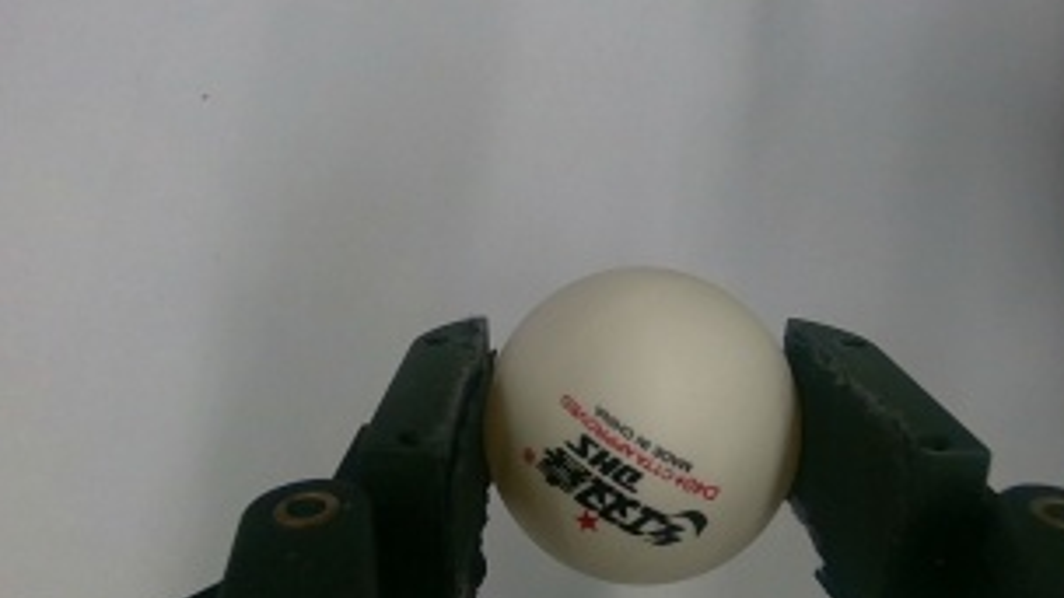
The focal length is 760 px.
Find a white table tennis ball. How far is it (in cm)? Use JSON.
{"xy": [638, 428], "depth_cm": 7.3}
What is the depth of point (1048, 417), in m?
0.174
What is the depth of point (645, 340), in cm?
7.5
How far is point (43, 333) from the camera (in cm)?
21.1
